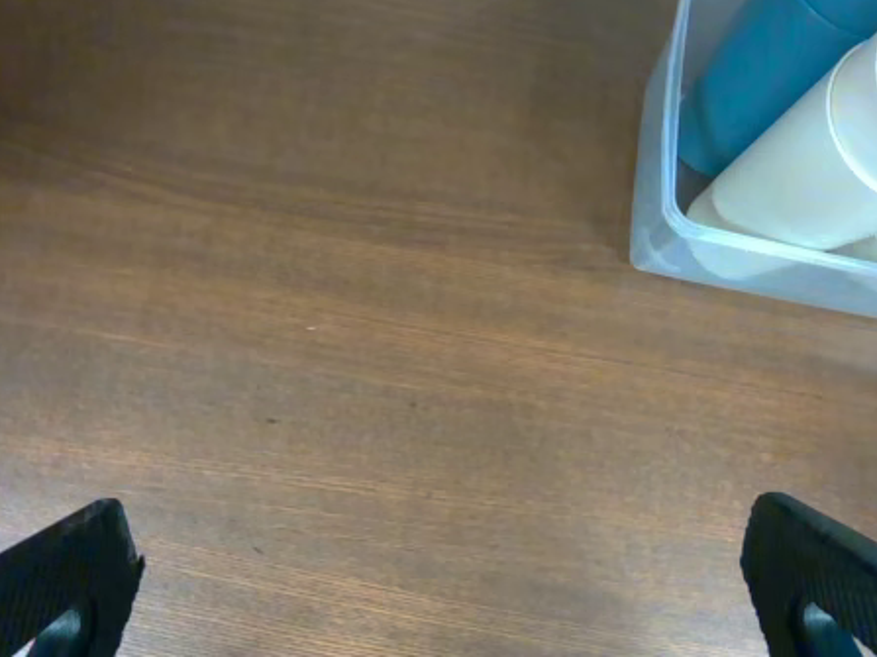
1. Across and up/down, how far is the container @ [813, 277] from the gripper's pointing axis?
Right by 8.9 in; down by 3.3 in
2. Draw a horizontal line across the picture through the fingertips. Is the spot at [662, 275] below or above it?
Above
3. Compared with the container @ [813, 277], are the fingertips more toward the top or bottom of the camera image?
Bottom
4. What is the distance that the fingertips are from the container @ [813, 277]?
Around 14.8 in
